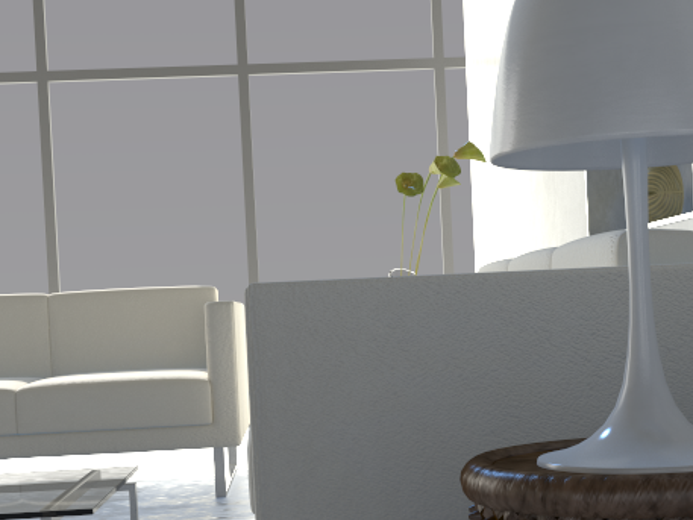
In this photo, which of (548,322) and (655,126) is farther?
(548,322)

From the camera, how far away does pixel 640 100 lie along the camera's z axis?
144cm

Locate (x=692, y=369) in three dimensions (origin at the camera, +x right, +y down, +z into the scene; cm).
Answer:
(54, 17, 207)

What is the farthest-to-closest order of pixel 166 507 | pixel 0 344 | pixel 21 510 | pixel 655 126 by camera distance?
pixel 0 344 > pixel 166 507 > pixel 21 510 > pixel 655 126

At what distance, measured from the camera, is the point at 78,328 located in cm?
462

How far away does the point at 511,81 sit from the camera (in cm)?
155

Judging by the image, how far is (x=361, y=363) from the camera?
2051 millimetres

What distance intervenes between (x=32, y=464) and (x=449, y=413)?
3.59m

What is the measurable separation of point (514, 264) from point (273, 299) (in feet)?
3.93

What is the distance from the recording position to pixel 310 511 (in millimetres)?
2039

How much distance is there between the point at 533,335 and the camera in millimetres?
2063

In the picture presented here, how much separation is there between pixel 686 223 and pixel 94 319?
257cm

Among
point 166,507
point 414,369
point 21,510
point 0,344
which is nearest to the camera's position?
point 414,369

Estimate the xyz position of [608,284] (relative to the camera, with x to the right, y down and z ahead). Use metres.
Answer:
(0.41, 0.04, 2.07)

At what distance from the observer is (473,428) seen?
80.8 inches

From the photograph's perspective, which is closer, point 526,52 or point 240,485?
point 526,52

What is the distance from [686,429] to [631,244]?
0.75ft

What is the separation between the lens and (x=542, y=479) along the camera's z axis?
1.43m

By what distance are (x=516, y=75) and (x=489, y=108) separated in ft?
11.6

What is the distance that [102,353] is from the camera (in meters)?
4.62

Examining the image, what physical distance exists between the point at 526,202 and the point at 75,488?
1.96 meters

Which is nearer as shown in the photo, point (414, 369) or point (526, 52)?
point (526, 52)

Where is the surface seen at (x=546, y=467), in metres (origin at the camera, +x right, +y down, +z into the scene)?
(0.23, 0.24, 1.56)
